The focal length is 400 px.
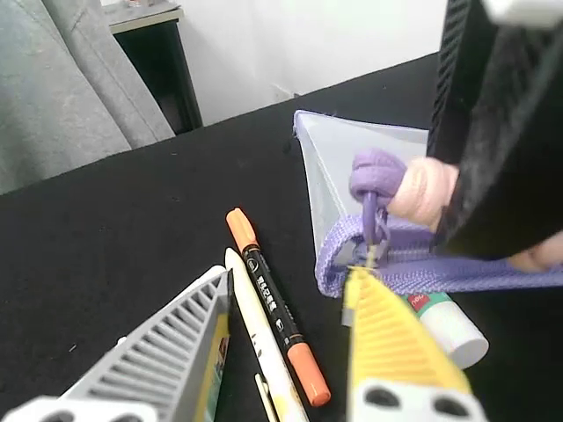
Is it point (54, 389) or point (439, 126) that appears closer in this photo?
point (439, 126)

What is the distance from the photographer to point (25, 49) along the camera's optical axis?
0.47 m

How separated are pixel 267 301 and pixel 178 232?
104mm

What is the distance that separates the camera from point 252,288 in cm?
22.1

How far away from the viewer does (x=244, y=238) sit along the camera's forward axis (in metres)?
0.25

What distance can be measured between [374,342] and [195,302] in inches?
1.92

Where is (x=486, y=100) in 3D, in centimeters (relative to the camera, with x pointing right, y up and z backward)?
(3.9, 1.9, -7.4)

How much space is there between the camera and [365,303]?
0.12 meters

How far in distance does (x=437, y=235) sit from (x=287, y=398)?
0.10 metres

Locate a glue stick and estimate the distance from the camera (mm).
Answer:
[450,323], 164 mm

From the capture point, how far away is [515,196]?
6.8 cm

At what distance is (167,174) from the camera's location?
14.09 inches

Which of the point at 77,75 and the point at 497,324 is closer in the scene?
the point at 497,324

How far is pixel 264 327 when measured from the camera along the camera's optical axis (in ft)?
0.65

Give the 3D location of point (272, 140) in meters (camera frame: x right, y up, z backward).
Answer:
(0.001, 0.062, -0.379)

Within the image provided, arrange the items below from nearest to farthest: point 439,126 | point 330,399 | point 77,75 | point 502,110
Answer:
point 502,110 → point 439,126 → point 330,399 → point 77,75

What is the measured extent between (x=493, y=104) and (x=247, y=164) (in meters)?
0.29

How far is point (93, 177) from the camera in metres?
0.37
